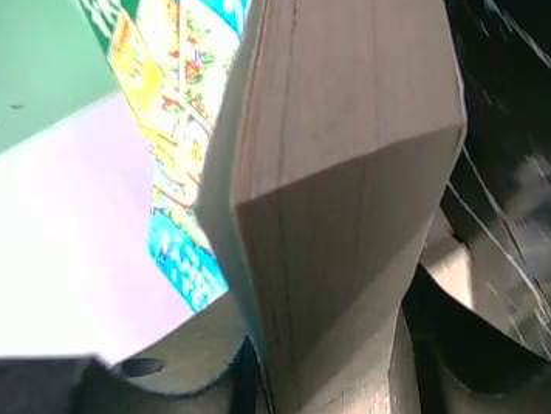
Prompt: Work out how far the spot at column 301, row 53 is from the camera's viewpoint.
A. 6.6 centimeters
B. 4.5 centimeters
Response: A

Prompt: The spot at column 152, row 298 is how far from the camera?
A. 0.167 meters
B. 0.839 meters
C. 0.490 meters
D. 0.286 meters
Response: B

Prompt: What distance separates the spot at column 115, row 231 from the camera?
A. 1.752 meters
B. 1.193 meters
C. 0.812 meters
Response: C

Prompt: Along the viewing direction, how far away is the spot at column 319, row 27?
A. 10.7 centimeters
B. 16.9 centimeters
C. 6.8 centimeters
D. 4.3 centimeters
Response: C

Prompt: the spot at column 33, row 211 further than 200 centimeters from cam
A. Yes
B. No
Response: B

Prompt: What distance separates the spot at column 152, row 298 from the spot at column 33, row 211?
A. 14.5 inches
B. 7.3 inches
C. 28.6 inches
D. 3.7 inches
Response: B

